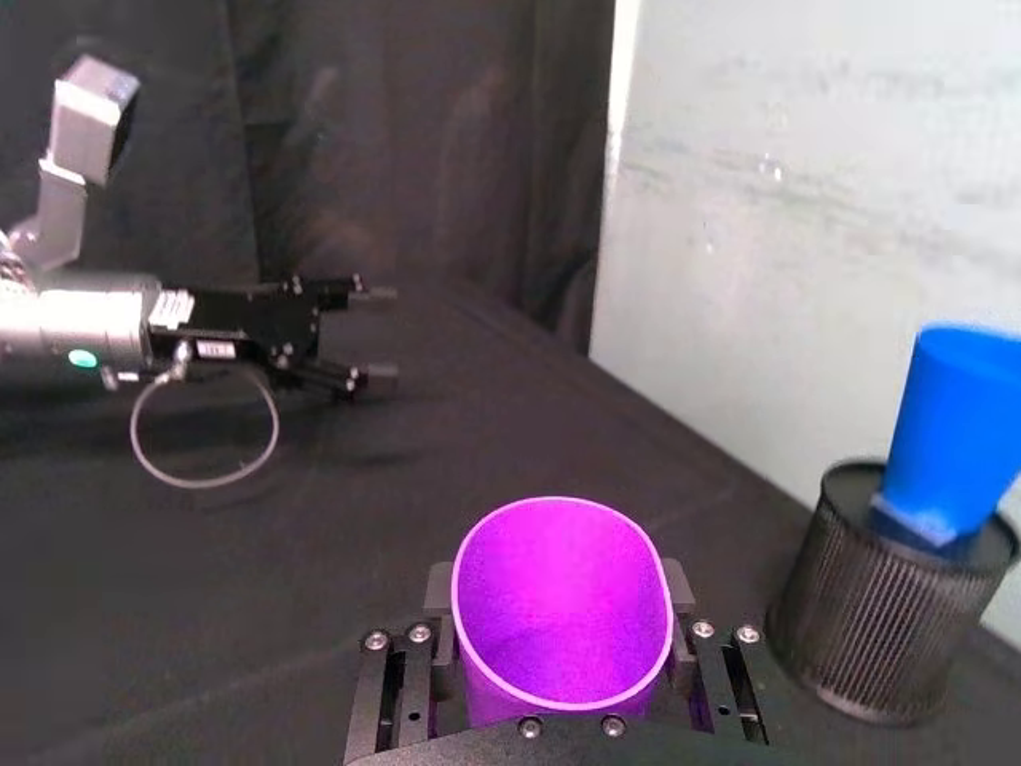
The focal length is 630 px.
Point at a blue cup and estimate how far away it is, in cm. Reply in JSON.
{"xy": [954, 454], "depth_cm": 26.8}
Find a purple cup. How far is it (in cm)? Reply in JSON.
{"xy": [559, 586], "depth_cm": 17.0}
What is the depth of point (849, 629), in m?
0.29
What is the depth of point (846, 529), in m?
0.29
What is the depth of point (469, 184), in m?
0.89
